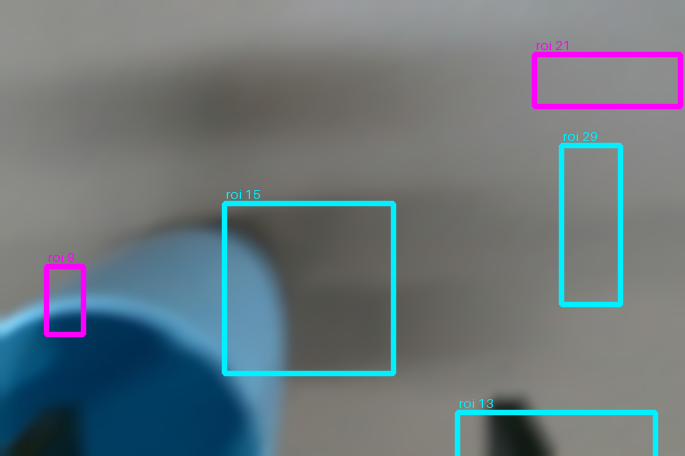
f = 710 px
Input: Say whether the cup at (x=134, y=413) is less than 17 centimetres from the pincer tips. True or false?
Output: True
